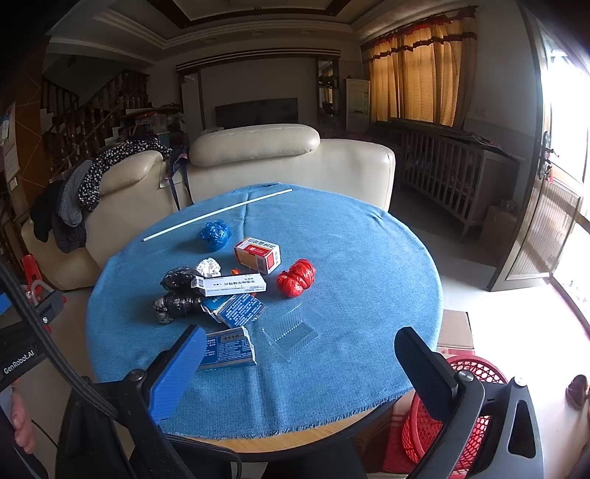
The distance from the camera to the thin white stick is 78.7 centimeters.
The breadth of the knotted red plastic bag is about 4.5 centimeters.
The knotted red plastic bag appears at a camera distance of 37.5 centimeters.
